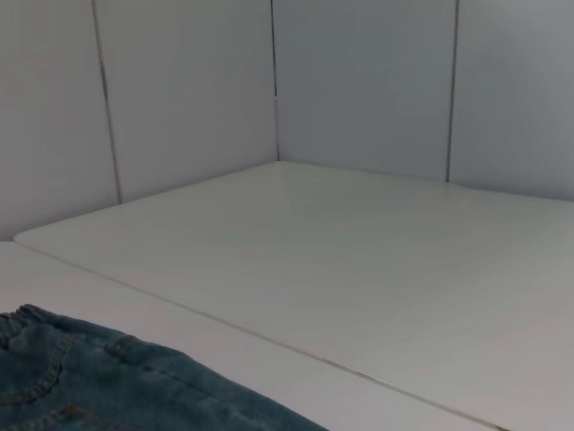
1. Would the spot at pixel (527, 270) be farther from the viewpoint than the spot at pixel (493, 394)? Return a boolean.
True
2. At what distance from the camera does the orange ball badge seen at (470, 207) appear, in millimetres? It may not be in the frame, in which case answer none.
none
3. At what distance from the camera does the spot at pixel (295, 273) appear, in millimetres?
648 mm.
